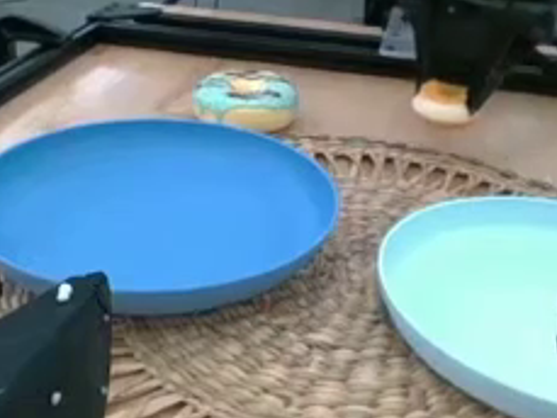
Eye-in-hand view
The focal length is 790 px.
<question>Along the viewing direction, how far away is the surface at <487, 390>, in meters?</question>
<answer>The camera is 0.321 meters from the surface at <487, 390>.</answer>
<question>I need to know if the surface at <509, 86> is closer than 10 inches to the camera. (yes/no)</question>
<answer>no</answer>
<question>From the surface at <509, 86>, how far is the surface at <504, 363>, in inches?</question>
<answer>roughly 15.8 inches</answer>
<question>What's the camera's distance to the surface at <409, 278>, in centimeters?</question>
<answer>Maybe 39.1 centimeters.</answer>
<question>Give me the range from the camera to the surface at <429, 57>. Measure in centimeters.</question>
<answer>That's 53.4 centimeters.</answer>
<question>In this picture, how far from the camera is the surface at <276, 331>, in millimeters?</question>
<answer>That's 370 millimeters.</answer>
